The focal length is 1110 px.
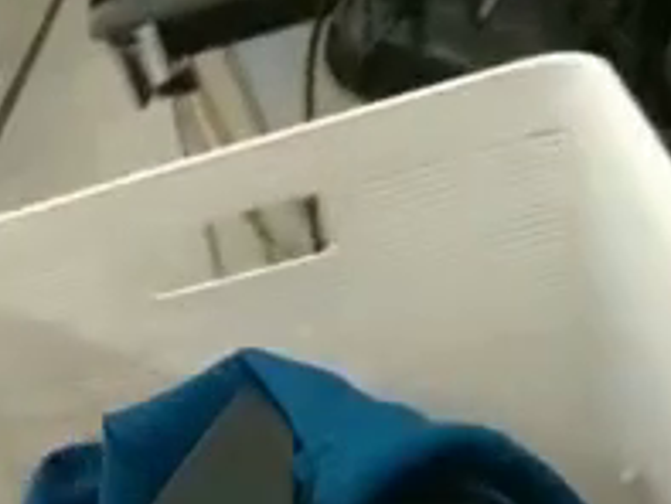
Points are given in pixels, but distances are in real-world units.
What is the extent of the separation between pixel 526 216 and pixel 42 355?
0.202m

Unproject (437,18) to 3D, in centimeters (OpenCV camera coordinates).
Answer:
(5.3, -12.7, 60.8)

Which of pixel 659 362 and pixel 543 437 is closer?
pixel 659 362

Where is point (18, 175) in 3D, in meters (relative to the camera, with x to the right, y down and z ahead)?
(-0.962, -0.232, 3.243)

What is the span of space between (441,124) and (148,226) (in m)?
0.118

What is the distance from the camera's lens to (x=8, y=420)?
46.1 centimetres

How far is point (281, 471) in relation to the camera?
0.278ft

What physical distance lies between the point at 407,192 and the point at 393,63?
245 millimetres

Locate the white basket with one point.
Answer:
(253, 332)

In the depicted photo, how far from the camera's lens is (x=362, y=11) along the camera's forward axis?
0.644 metres

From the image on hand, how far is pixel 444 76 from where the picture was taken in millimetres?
629

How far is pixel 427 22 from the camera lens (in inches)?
24.34

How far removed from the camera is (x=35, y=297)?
1.439 ft

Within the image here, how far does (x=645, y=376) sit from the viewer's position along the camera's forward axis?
390mm

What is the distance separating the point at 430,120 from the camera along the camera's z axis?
40.7 centimetres

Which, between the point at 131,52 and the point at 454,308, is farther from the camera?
the point at 131,52

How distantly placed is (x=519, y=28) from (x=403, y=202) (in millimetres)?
158
